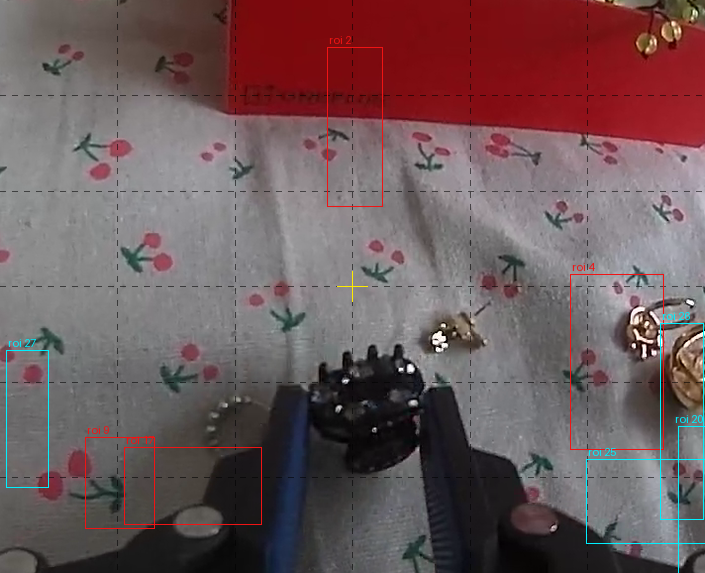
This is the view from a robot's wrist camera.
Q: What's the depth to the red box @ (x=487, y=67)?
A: 15.9 cm
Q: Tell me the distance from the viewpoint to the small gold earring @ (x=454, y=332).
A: 14.9 cm
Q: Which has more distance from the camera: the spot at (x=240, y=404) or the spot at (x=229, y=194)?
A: the spot at (x=229, y=194)
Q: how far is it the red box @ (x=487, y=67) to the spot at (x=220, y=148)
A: 7.7 cm
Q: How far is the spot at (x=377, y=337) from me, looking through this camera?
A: 14.3 cm
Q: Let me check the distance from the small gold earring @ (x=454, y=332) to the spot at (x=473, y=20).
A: 7.9 cm
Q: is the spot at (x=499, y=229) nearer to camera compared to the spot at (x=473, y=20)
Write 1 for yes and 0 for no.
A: 0
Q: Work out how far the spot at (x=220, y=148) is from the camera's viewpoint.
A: 15.7 cm
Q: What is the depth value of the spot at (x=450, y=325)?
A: 14.9 cm
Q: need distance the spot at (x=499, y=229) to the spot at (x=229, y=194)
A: 7.3 cm
